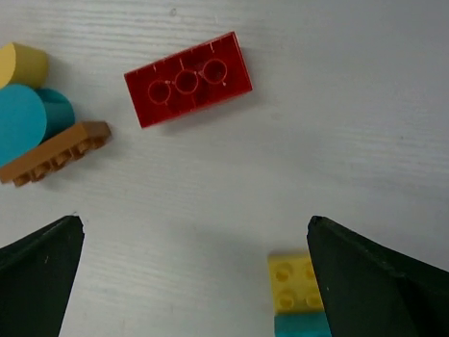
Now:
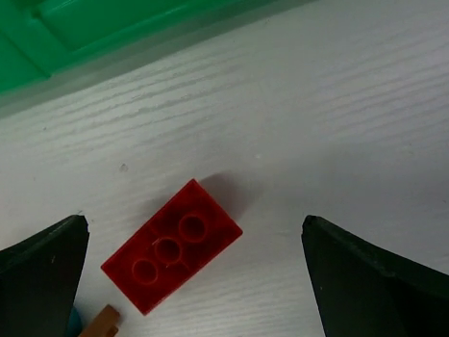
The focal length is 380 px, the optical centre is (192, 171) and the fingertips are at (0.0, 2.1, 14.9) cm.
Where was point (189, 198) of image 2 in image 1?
[223, 46]
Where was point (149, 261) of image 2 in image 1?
[166, 85]
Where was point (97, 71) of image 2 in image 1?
out of view
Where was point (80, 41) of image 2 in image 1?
out of view
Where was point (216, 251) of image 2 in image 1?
[225, 97]
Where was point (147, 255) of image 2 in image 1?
[166, 80]
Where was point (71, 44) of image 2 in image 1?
out of view
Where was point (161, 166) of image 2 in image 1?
[205, 21]
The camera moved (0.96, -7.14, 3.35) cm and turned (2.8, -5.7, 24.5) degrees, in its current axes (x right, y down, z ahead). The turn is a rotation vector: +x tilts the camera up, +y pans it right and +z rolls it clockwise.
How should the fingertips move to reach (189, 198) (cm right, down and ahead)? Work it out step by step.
Match in image 1: (223, 46)
Lens distortion: small
Corrected for the turn = (223, 46) rotated by (-2.8, 5.7, -24.5) degrees = (209, 56)
Disparity in y = 56 - 198 = -142 px
Pixels from centre = 56 - 171 = -115 px
Depth = (focal length * move down - pixels from centre * move ahead) / disparity = (380 * (-7.14) - (-115) * 3.35) / (-142) = (-2713.2 - (-385.25)) / (-142) = -2327.95 / (-142) = 16.4 cm
Right of the camera = (x - centre x) * depth / focal length = (189 - 192) * 16.4 / 380 = -0.1 cm
Down from the camera = (y - centre y) * depth / focal length = (198 - 171) * 16.4 / 380 = 1.2 cm
From the fingertips = (right, down, depth) - fingertips = (-0.1, 1.2, 16.4) - (0.0, 2.1, 14.9) = (-0.1, -0.9, 1.5) cm
Between the fingers? no
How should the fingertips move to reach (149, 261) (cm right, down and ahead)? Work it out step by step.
Match in image 1: (166, 85)
Lens distortion: small
Corrected for the turn = (166, 85) rotated by (-2.8, 5.7, -24.5) degrees = (174, 115)
Disparity in y = 115 - 261 = -146 px
Pixels from centre = 115 - 171 = -56 px
Depth = (focal length * move down - pixels from centre * move ahead) / disparity = (380 * (-7.14) - (-56) * 3.35) / (-146) = (-2713.2 - (-187.6)) / (-146) = -2525.6 / (-146) = 17.3 cm
Right of the camera = (x - centre x) * depth / focal length = (149 - 192) * 17.3 / 380 = -2.0 cm
Down from the camera = (y - centre y) * depth / focal length = (261 - 171) * 17.3 / 380 = 4.1 cm
From the fingertips = (right, down, depth) - fingertips = (-2.0, 4.1, 17.3) - (0.0, 2.1, 14.9) = (-2.0, 2.0, 2.4) cm
Between the fingers? no
